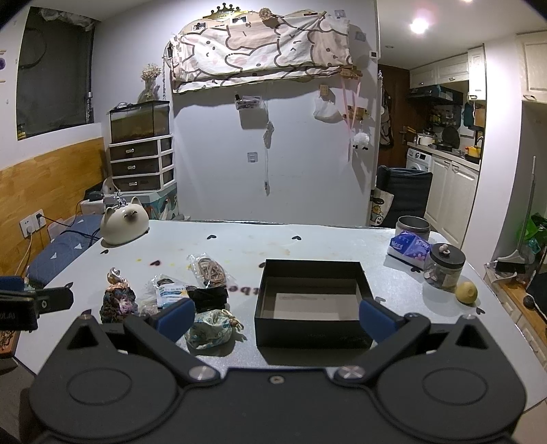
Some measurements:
The distance from the camera to the spot at pixel (98,190) is 4.2 ft.
The depth of the spot at pixel (180,214) is 5.0 ft.
Comparing the spot at pixel (151,227) and the spot at pixel (215,211), the more distant object is the spot at pixel (215,211).
From where the picture was taken, the spot at pixel (291,155) is about 4.4 ft away.
The z-distance from the camera to the spot at pixel (450,65) is 5.5 ft.
A string stretched from the spot at pixel (291,155) to the spot at pixel (180,214) would measure 2.5 ft.
